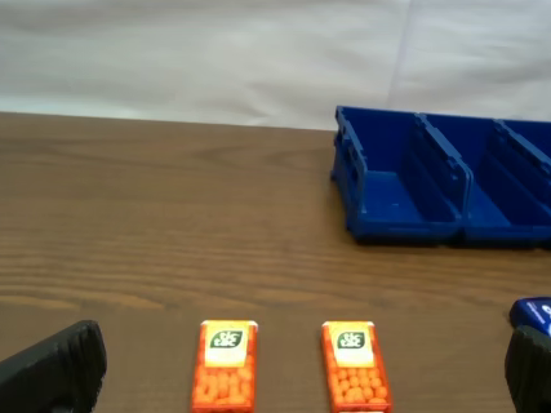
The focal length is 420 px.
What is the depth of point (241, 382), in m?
0.25
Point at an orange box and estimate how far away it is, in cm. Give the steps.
Pixel: (223, 374)
Edges: (196, 369), (254, 371)
Apparent size = √((254 − 196)² + (371 − 369)²) = 58 px
Real size ≈ 3.6 cm
Distance = focal length × real size ÷ apparent size = 420 × 3.6 ÷ 58 = 26.1 cm
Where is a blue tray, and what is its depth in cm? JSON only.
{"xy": [444, 177], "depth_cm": 40.5}
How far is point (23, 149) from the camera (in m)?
0.49
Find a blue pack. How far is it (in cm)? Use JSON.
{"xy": [540, 312], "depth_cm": 31.1}
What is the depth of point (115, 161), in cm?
48.6
